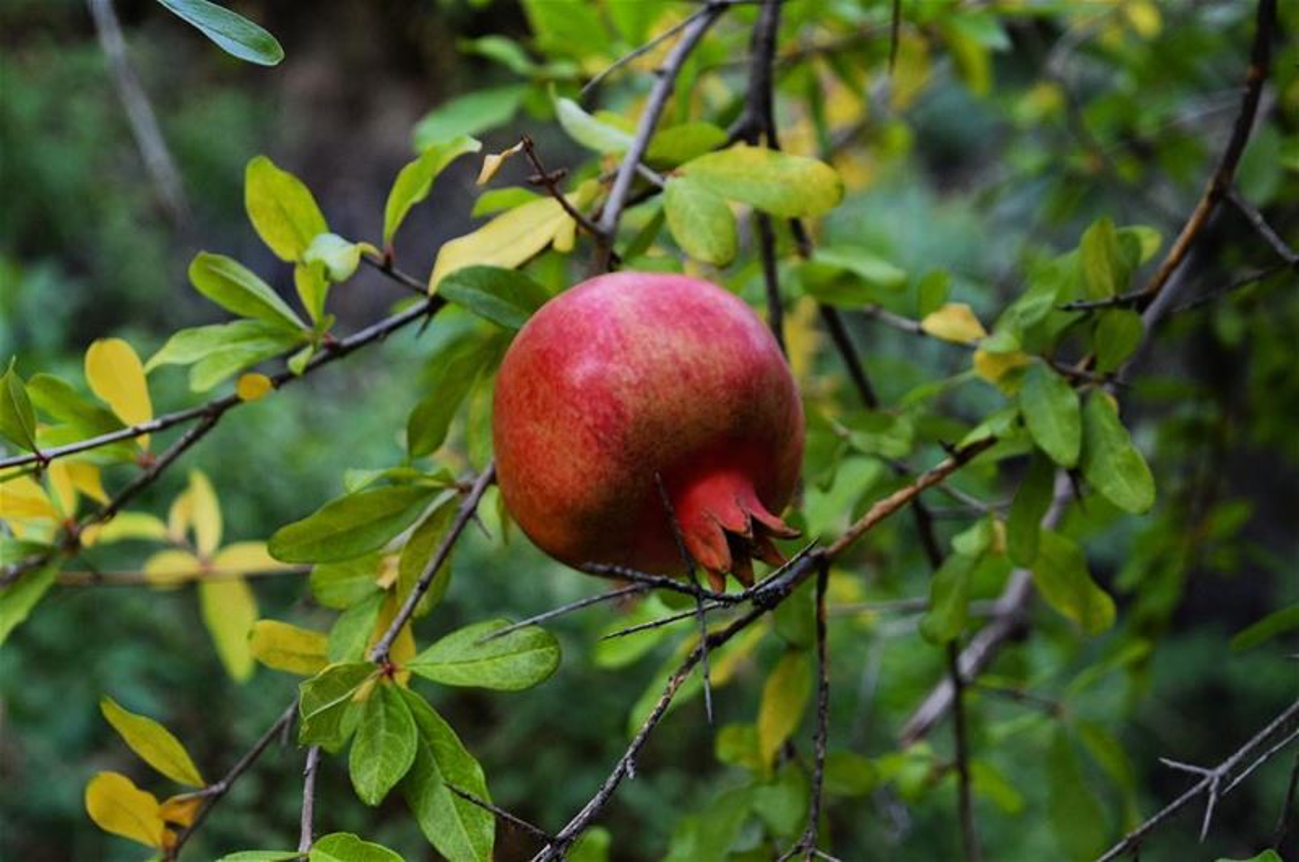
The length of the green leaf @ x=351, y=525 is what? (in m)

0.051 meters

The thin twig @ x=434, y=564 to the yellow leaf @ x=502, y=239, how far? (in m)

0.104 meters

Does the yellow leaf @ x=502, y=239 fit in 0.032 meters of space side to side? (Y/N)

Y

